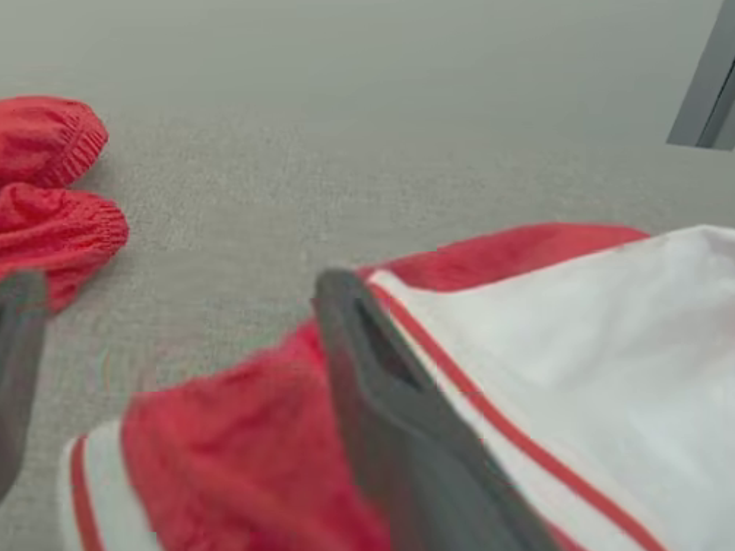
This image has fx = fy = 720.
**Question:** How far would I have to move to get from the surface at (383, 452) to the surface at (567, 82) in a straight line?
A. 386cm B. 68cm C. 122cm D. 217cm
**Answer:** B

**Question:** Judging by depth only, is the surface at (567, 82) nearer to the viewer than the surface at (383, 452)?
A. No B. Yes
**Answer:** A

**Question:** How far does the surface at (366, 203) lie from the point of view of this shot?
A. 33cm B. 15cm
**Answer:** A

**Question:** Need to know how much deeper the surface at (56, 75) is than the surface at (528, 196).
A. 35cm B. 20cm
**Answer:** A

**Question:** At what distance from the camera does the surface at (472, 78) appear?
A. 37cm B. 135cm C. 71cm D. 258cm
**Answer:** C

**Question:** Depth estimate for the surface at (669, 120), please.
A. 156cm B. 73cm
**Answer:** B

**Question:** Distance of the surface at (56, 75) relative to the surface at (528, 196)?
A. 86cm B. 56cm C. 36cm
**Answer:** B

